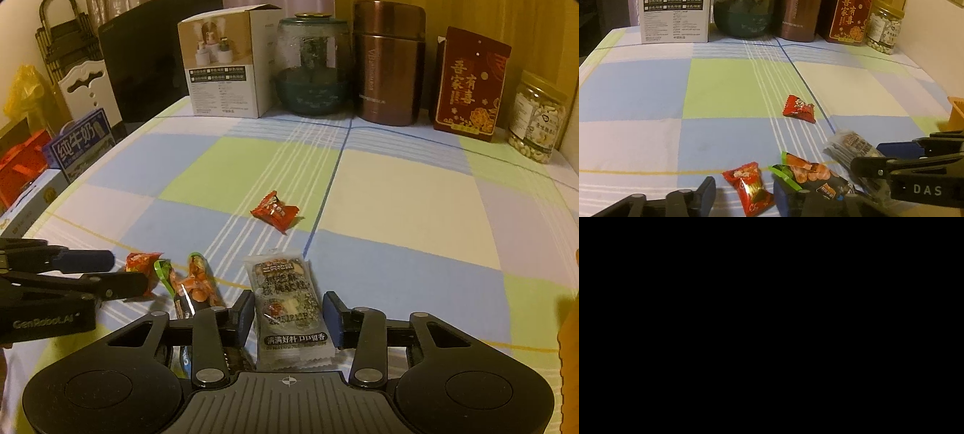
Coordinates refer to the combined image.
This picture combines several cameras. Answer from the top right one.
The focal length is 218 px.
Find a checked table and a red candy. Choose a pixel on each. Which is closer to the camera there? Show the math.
Checked table: pixel (635, 96), depth ≈ 25.3 cm
Red candy: pixel (749, 191), depth ≈ 16.1 cm
Depths: 16.1 < 25.3
Closer: red candy
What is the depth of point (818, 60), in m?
0.383
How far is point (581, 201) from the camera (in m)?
0.143
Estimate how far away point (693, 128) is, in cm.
22.4
